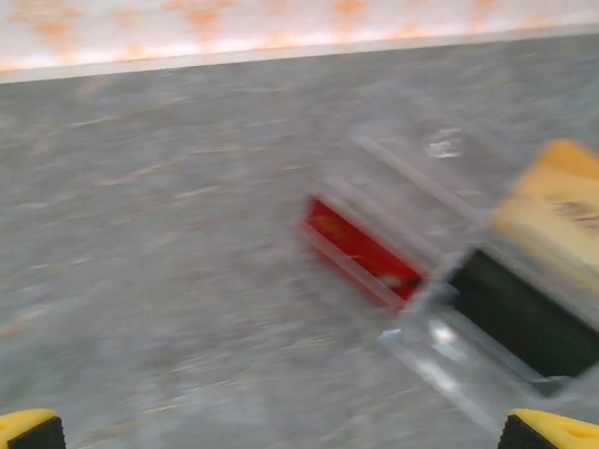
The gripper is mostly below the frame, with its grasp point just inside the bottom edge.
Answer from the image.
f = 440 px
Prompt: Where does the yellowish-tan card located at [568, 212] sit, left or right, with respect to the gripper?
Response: right

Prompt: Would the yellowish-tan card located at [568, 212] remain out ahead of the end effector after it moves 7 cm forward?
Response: Yes.

